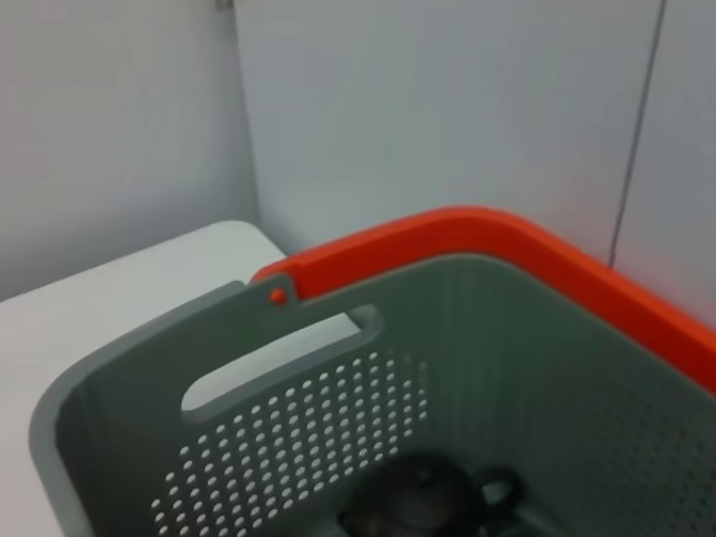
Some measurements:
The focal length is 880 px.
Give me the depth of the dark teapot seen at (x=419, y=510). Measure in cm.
Approximately 48.4 cm.
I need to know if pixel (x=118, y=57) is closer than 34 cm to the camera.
No.
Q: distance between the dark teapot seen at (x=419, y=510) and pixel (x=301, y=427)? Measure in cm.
Somewhere around 8.0 cm.
